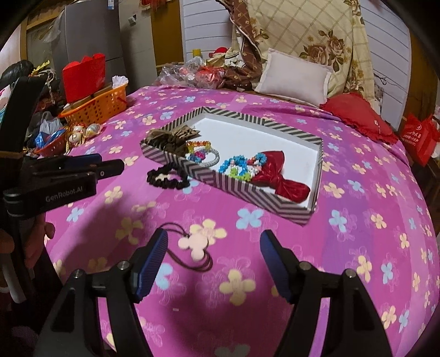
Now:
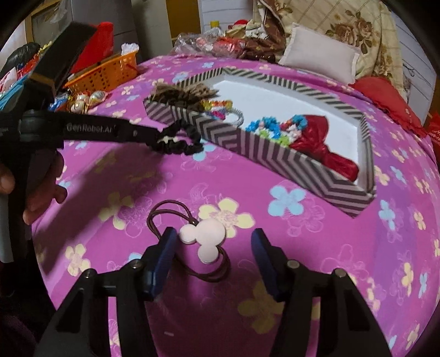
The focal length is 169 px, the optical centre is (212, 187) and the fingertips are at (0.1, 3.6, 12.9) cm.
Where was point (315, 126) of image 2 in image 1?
[273, 160]
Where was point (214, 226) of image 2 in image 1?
[200, 237]
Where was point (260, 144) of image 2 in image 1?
[229, 181]
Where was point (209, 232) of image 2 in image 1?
[197, 241]
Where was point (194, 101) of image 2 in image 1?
[180, 143]
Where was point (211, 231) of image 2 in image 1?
[198, 241]
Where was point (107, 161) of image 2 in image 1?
[114, 193]
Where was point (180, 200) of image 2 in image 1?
[176, 222]
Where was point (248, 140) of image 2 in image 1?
[220, 178]
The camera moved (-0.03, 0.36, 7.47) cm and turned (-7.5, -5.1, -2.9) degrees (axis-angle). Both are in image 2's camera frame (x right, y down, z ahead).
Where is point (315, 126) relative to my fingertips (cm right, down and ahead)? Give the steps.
Same point in image 1: (273, 160)
Lens distortion: too large to triangulate
Estimated depth ~ 16.4 cm
Right of the camera ~ 12.4 cm
Down from the camera ~ -7.4 cm
Offset = (right, down, depth) - fingertips = (12.4, -7.4, 16.4) - (0.1, 3.6, 12.9) = (12.3, -11.0, 3.5) cm
Between the fingers? no
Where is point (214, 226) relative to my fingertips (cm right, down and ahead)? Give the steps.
Same point in image 1: (200, 237)
Lens distortion: too large to triangulate
Estimated depth ~ 12.8 cm
Right of the camera = (x - centre x) * depth / focal length = (214 - 212) * 12.8 / 169 = 0.2 cm
Down from the camera = (y - centre y) * depth / focal length = (226 - 187) * 12.8 / 169 = 3.0 cm
Offset = (right, down, depth) - fingertips = (0.2, 3.0, 12.8) - (0.1, 3.6, 12.9) = (0.1, -0.6, -0.1) cm
Between the fingers? yes
